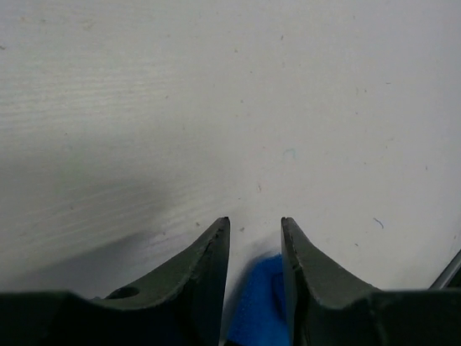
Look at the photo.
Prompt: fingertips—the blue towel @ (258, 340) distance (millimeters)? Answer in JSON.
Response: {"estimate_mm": 99}

